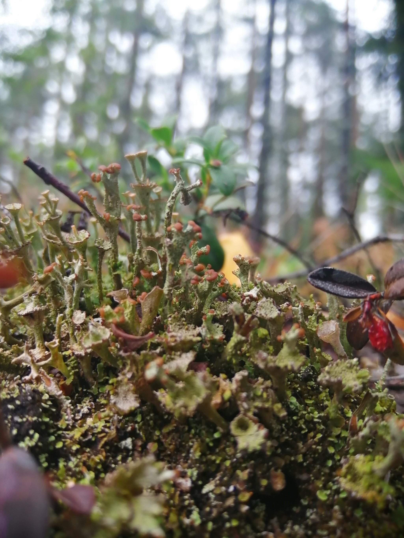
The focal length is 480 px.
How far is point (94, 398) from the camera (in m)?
0.106
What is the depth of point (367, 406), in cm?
10.0
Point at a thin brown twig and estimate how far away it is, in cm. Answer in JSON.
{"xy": [355, 229], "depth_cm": 16.4}
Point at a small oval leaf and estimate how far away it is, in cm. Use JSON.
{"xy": [340, 283], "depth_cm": 11.3}
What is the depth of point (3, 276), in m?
0.086
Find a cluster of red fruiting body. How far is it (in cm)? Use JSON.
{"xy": [375, 326], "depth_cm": 10.8}
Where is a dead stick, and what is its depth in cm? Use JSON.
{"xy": [63, 188], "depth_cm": 13.8}
